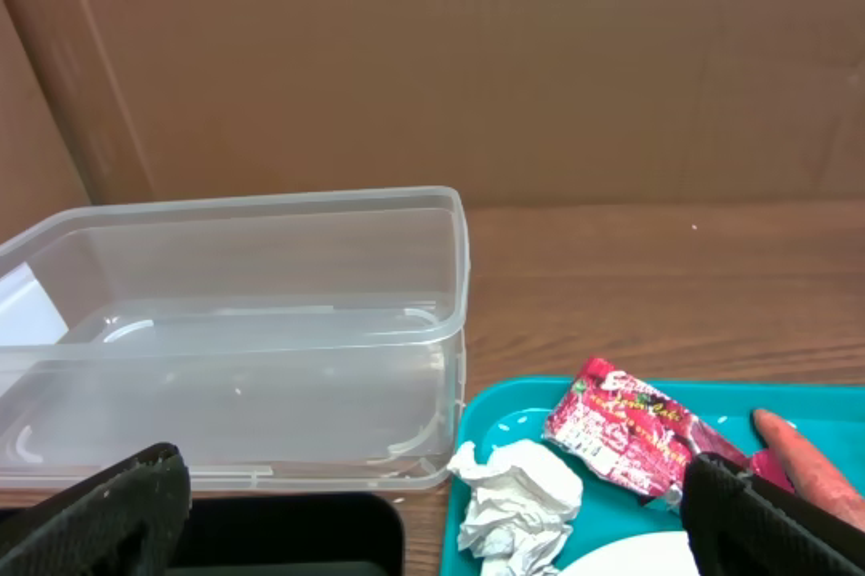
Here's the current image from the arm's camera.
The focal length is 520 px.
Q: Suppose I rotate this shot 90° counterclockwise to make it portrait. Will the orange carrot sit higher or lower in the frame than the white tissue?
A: higher
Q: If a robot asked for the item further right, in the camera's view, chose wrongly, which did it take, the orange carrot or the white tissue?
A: the white tissue
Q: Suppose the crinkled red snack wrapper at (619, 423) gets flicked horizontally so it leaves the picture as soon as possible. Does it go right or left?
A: right
